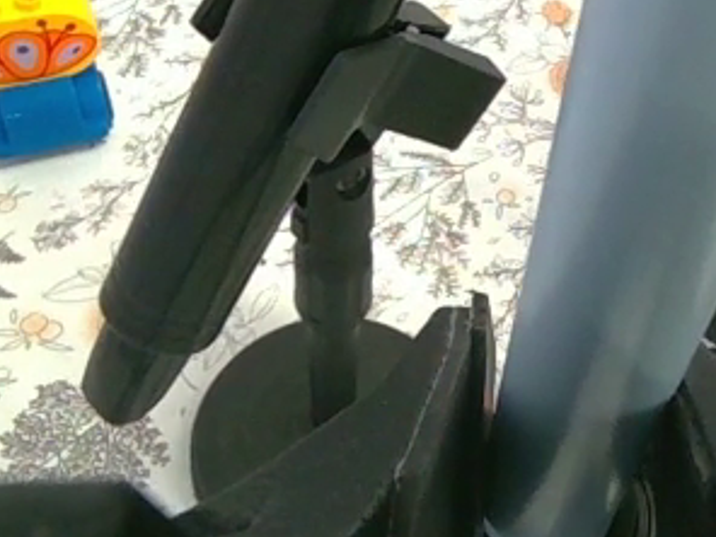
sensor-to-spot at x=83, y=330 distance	47.4 centimetres
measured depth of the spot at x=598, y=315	9.5 centimetres
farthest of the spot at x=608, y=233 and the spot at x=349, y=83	the spot at x=349, y=83
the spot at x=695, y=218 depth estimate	8.2 centimetres
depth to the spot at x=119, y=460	44.1 centimetres
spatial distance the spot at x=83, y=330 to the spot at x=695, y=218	41.6 centimetres
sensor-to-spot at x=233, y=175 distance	24.9 centimetres
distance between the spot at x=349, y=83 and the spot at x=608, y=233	15.2 centimetres
